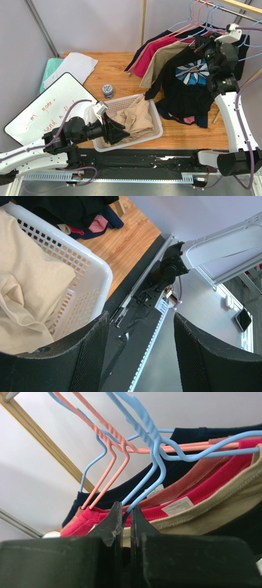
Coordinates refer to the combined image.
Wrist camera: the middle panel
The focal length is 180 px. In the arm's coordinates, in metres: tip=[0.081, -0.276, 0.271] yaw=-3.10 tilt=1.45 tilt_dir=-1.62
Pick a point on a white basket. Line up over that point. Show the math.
White basket: pixel (87, 264)
Where the gripper would land: (61, 362)
Offset right in the image ≈ -0.011 m, after correcting for the viewing angle (in raw pixels, the point is right of the landing spot)
Offset up in the image ≈ 0.174 m
Image right, in the arm's axes = (cos(yaw), sin(yaw)) = (cos(-3.10), sin(-3.10)) = (-0.999, -0.042)
Image up, in the arm's axes = (-sin(yaw), cos(yaw)) = (0.042, -0.999)
Move = offset right * image right + offset up * image up = -0.011 * (-0.999, -0.042) + 0.174 * (0.042, -0.999) = (0.018, -0.173) m
Target = tip + move = (0.081, -0.276) + (0.018, -0.173) = (0.099, -0.449) m
Length of the move = sqrt(0.018^2 + (-0.173)^2) = 0.174 m
Lined up already (within 0.02 m)? 0.174 >= 0.02, so no
